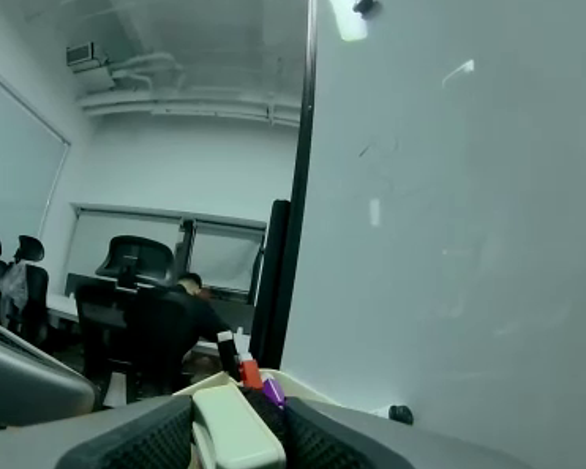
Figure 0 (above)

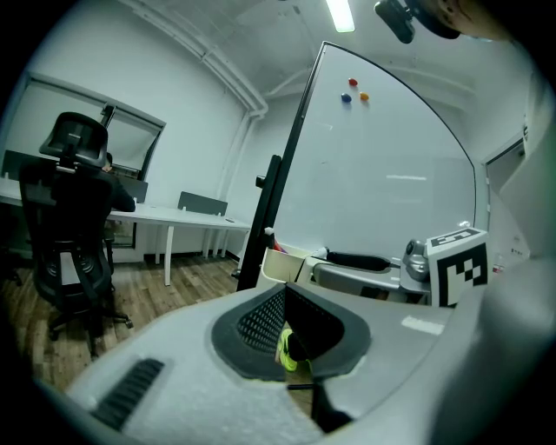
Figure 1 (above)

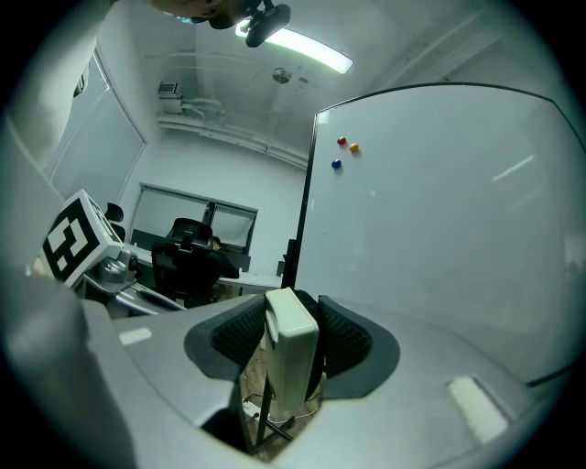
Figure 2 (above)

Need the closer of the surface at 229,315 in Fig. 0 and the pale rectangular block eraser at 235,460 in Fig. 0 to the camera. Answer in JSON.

{"estimate": "pale rectangular block eraser at 235,460 in Fig. 0"}

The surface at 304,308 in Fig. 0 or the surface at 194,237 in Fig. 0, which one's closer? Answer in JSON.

{"estimate": "surface at 304,308 in Fig. 0"}

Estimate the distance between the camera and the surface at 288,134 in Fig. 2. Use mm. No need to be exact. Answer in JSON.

{"estimate_mm": 2337}

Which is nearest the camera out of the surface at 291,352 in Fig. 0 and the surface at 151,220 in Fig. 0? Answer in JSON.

{"estimate": "surface at 291,352 in Fig. 0"}

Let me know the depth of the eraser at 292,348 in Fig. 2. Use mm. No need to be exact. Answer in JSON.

{"estimate_mm": 69}

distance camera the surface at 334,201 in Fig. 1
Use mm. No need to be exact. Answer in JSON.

{"estimate_mm": 260}

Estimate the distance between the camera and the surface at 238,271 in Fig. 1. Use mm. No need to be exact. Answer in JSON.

{"estimate_mm": 263}

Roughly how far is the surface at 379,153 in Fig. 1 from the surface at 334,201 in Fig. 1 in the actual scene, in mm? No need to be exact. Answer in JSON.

{"estimate_mm": 181}

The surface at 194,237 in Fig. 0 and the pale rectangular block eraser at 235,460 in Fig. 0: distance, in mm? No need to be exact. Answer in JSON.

{"estimate_mm": 2406}

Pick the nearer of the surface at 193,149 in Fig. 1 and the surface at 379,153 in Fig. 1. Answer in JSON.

{"estimate": "surface at 379,153 in Fig. 1"}

